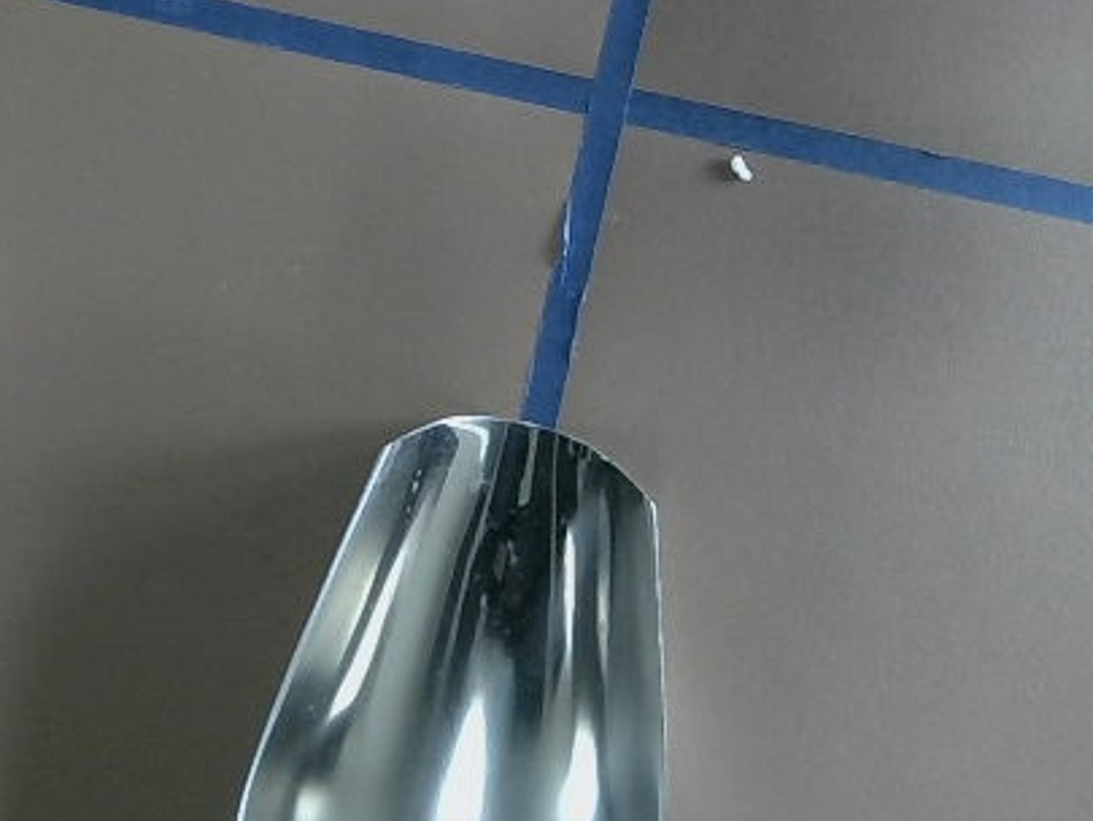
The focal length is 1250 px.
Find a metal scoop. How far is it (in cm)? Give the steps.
Location: (457, 776)
Edges: (282, 691), (659, 691)
Span in the image = 659 - 282 = 377 px
Actual span ≈ 9.3 cm
Distance = focal length * actual span / span in the image = 1250 * 9.3 / 377 = 30.8 cm
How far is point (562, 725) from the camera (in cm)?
30.6
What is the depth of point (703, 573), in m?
0.33
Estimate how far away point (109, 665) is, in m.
0.33
